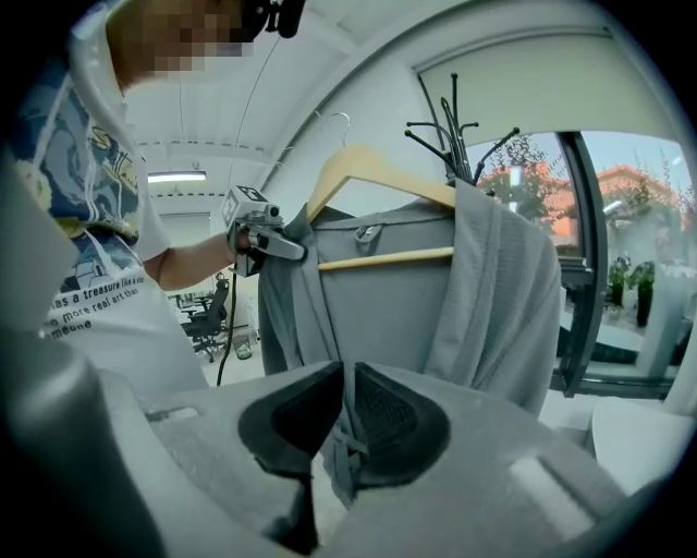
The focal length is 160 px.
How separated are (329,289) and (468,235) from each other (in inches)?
7.22

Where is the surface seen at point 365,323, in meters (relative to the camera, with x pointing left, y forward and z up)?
(-0.019, 0.208, -0.058)

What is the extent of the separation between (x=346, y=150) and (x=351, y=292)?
188mm

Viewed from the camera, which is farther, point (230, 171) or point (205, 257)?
point (230, 171)

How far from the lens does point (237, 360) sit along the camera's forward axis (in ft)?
5.599

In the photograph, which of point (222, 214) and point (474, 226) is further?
point (222, 214)

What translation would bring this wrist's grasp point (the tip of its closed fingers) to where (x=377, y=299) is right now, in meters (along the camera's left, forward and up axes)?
(-0.040, 0.094, 0.027)

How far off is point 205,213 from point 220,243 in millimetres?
4216

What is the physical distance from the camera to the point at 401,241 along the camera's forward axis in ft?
0.608

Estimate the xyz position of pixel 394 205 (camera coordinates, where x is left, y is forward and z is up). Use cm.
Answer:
(-24.3, 84.4, 40.2)

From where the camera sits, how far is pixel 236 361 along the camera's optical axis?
5.534ft

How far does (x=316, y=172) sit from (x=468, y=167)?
4.560ft

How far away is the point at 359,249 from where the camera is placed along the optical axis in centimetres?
21.3

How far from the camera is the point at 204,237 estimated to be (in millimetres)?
2909

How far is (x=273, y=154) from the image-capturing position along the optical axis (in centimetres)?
184.3

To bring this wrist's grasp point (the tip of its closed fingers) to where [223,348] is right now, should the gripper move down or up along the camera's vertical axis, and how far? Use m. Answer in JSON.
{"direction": "down", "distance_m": 0.970}

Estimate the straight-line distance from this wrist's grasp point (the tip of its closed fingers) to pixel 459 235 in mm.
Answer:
147

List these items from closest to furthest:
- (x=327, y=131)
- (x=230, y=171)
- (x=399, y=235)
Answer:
(x=399, y=235), (x=327, y=131), (x=230, y=171)

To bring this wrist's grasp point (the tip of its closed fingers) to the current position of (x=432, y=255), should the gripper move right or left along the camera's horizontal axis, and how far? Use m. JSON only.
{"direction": "right", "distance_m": 0.093}

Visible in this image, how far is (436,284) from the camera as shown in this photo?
0.167 metres

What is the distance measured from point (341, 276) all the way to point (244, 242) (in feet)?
0.600

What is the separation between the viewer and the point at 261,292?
0.302 metres

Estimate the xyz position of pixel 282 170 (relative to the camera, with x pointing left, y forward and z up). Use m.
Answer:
(0.985, 2.029, 1.564)

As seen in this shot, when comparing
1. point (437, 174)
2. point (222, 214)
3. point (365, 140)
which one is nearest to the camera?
point (222, 214)

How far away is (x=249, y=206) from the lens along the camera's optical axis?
238 mm

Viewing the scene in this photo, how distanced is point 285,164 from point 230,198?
233.1cm

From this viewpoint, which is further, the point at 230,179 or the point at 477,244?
the point at 230,179
